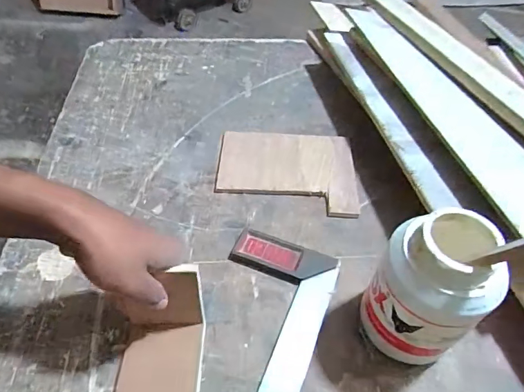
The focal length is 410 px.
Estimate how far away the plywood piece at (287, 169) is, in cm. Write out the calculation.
Opposite edges: (216, 170), (356, 179)
Real size ≈ 19.7 cm
Apparent size = sqrt((356 - 216)^2 + (179 - 170)^2) = 140 px
Distance = focal length * real size / apparent size = 410 * 19.7 / 140 = 57.7 cm
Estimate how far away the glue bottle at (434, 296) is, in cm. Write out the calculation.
Opposite edges: (433, 211), (433, 362)
Real size ≈ 13.9 cm
Apparent size = 362 - 211 = 151 px
Distance = focal length * real size / apparent size = 410 * 13.9 / 151 = 37.7 cm
